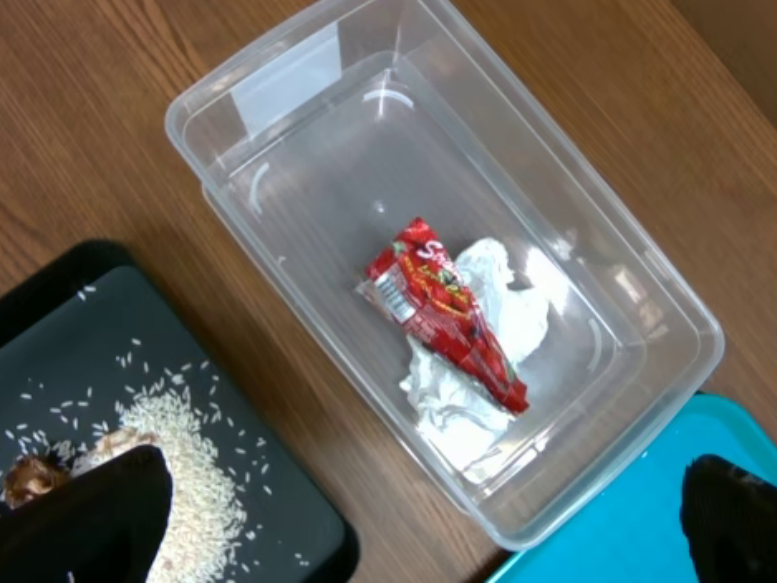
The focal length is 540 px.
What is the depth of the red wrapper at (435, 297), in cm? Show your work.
Actual size ~ 12.4 cm
Endpoints: (386, 248), (525, 388)
Size in the image = sqrt((525 - 386)**2 + (388 - 248)**2) = 197 px
Distance = focal length * actual size / size in the image = 540 * 12.4 / 197 = 34.0 cm
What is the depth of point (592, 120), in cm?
45.4
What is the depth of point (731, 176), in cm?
46.4
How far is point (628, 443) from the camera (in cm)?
30.6
